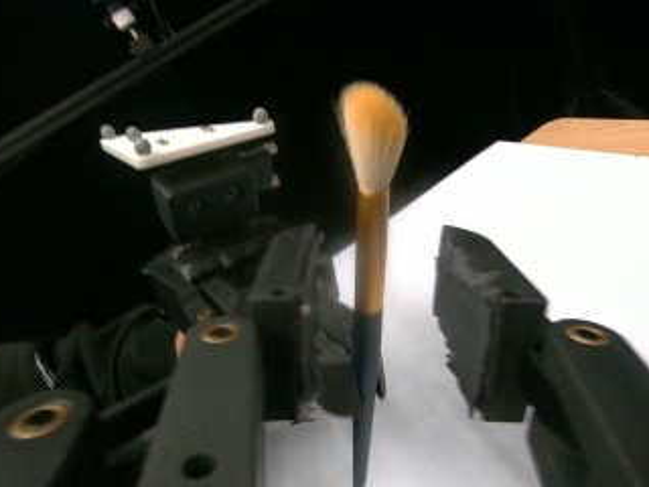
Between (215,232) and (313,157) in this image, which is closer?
(215,232)

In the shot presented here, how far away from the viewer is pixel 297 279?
0.078m

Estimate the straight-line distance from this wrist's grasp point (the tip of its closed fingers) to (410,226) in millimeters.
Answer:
427

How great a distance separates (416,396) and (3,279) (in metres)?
1.080

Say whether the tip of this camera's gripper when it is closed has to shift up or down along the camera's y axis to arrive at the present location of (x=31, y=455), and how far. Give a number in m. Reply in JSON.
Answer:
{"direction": "down", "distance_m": 0.018}

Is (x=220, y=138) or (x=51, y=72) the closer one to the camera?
(x=220, y=138)

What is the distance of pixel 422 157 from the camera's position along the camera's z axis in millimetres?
1308

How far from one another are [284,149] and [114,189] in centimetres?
42.4

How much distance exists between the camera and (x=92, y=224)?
1.054 m

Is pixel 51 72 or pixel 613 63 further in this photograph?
pixel 613 63

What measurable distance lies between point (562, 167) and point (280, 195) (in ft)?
2.618

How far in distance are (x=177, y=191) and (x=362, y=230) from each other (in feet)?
0.410

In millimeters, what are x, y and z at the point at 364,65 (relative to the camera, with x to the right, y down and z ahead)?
(106, -472, 1167)

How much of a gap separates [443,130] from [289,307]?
1338 mm

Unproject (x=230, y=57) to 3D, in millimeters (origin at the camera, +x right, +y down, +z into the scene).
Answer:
(-223, -441, 1048)

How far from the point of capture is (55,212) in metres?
1.022

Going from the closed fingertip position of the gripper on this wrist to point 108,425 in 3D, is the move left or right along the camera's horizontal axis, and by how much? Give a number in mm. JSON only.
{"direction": "left", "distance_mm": 42}

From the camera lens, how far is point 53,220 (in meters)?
1.027

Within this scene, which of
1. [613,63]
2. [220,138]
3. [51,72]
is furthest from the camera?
[613,63]

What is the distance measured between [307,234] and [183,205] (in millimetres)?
101

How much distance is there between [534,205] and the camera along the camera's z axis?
1.440 feet

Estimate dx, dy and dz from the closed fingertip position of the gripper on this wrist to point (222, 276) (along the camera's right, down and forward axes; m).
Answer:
(-0.058, 0.009, 0.090)

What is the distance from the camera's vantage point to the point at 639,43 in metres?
1.197

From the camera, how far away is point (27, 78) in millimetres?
947

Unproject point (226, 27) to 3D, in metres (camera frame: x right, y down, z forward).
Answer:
(-0.224, -0.493, 1.006)

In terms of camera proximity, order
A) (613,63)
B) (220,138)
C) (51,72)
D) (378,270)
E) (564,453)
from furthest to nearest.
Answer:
(613,63) > (51,72) > (220,138) > (378,270) > (564,453)

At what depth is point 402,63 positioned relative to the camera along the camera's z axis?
3.947 feet
